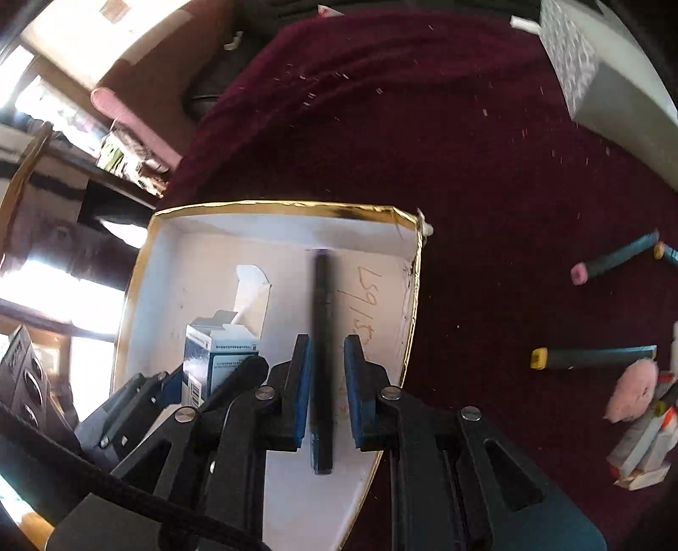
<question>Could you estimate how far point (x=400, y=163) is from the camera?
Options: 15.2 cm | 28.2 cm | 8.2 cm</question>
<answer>15.2 cm</answer>
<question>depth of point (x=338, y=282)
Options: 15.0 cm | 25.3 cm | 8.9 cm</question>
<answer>15.0 cm</answer>
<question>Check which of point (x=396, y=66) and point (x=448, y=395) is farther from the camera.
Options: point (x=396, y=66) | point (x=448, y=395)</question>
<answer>point (x=396, y=66)</answer>
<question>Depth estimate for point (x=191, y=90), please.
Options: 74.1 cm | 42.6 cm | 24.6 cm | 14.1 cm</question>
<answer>74.1 cm</answer>
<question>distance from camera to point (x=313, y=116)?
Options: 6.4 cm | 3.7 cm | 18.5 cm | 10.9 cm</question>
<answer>18.5 cm</answer>
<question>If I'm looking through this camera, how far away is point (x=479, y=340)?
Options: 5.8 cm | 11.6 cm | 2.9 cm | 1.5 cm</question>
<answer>11.6 cm</answer>
